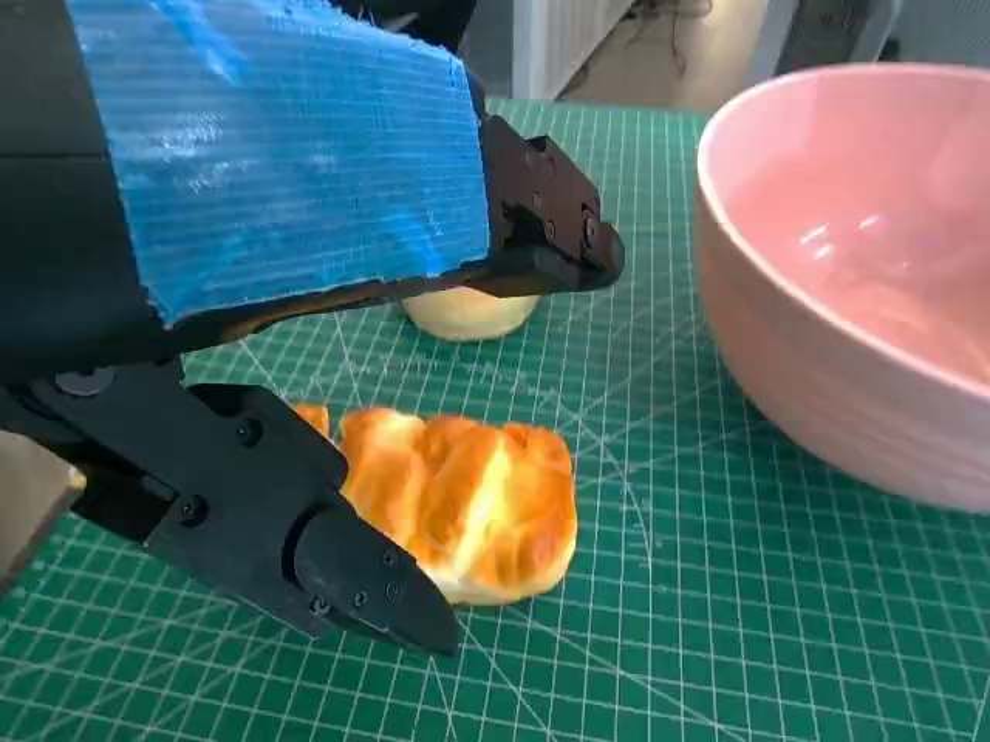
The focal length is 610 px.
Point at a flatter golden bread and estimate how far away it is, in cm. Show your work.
Pixel: (464, 496)
Edge pixels: (457, 416), (457, 605)
Apparent span = 605 - 416 = 189 px
Actual span ~ 5.6 cm
Depth = focal length * actual span / apparent span = 610 * 5.6 / 189 = 18.1 cm
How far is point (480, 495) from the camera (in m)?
0.172
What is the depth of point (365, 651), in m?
0.190
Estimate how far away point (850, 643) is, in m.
0.191
